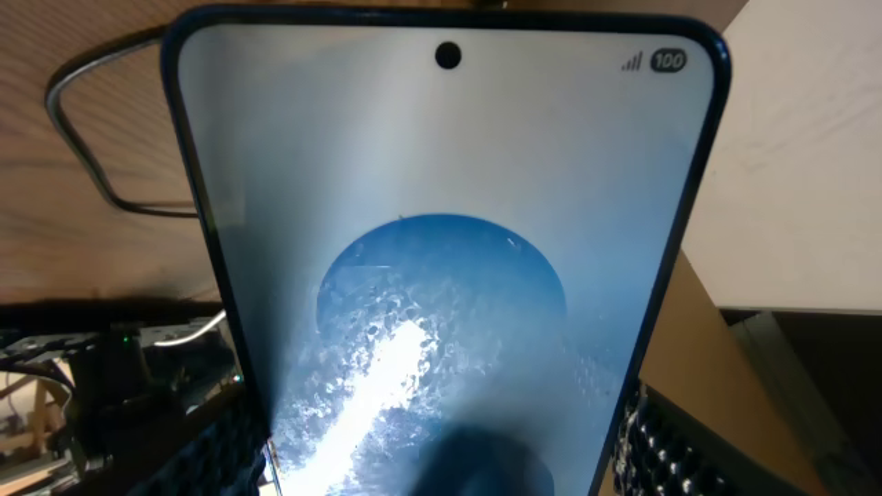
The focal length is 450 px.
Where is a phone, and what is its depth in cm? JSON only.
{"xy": [445, 159], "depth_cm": 6.6}
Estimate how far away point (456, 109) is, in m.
0.063
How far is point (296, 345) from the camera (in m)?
0.080
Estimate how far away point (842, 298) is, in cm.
55.9
